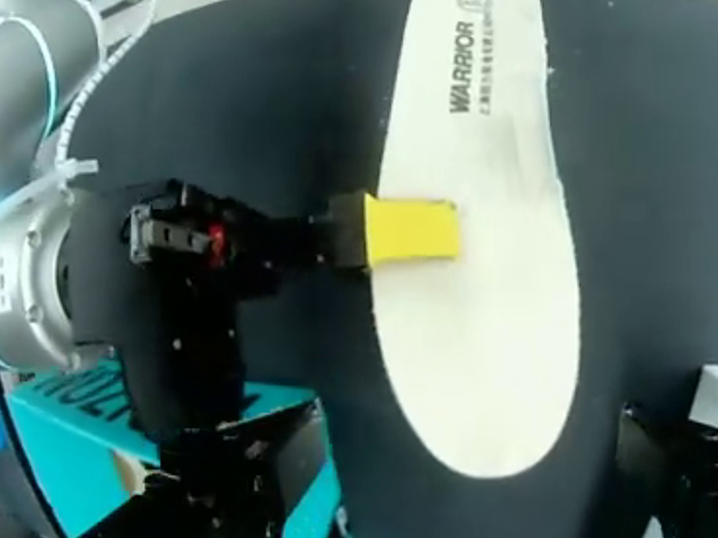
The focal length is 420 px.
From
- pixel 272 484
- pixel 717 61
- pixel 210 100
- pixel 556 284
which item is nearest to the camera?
pixel 272 484

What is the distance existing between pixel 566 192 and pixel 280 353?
296mm

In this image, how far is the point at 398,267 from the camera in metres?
0.168

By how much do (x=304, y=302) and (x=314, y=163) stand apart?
123 millimetres

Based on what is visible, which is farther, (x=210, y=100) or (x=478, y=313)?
(x=210, y=100)

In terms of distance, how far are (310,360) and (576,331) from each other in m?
0.277

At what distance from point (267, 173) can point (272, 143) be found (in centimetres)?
2.7

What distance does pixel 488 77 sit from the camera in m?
0.164

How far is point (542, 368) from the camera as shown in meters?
0.152

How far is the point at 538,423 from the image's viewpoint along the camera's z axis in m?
0.149

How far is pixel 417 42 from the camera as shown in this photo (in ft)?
0.563

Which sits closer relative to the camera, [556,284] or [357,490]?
[556,284]

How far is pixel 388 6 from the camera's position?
1.037ft

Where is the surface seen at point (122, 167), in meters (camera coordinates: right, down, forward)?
(-0.292, -0.115, 0.427)

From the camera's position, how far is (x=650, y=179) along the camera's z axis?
273 mm

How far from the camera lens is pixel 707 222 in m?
0.261

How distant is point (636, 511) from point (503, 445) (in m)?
0.340

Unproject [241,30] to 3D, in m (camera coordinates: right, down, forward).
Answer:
(-0.135, -0.235, 0.361)

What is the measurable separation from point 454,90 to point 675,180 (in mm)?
242

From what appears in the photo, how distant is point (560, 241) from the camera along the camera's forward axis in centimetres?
15.3

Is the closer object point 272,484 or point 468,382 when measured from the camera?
point 272,484

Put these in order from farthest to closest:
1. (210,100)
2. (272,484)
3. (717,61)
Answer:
1. (210,100)
2. (717,61)
3. (272,484)

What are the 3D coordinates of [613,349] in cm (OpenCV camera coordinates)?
(21.5, 7.1, 30.3)
